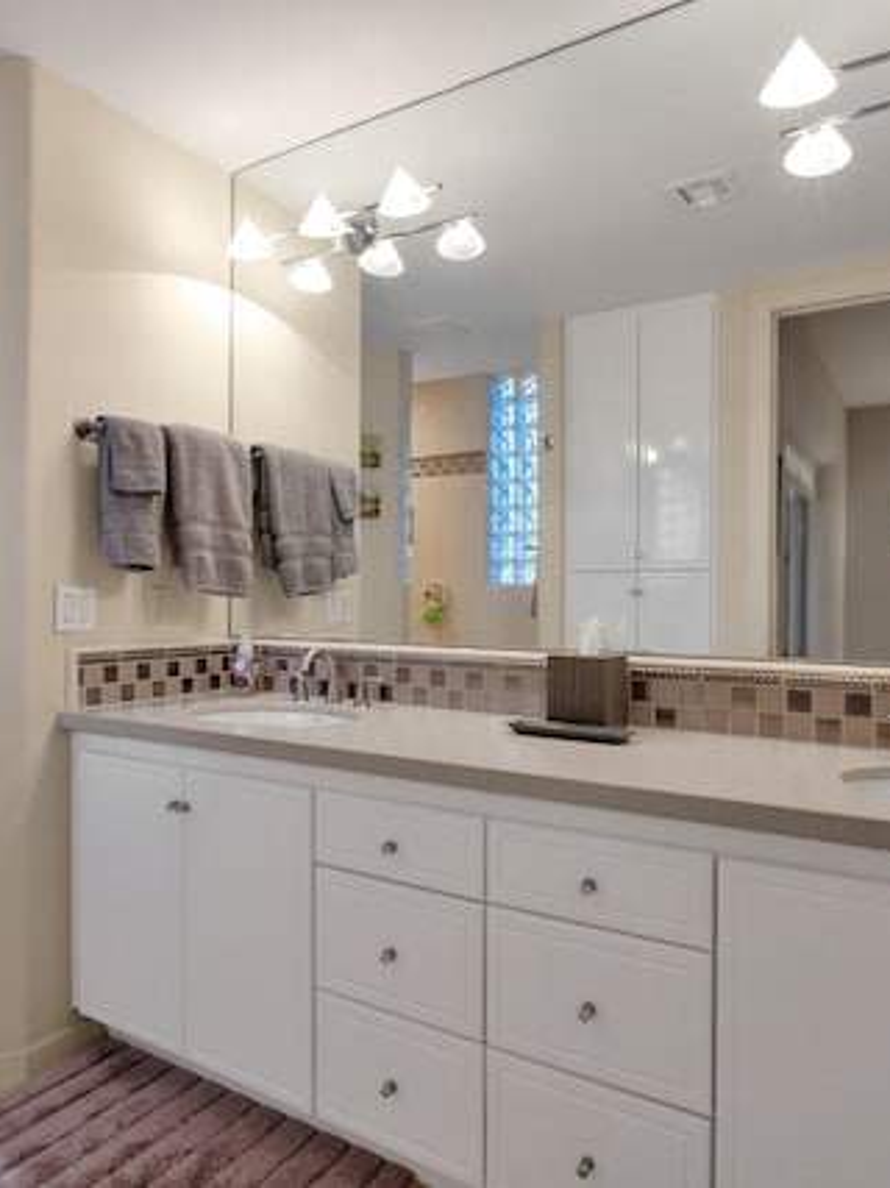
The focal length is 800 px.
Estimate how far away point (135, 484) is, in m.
1.91
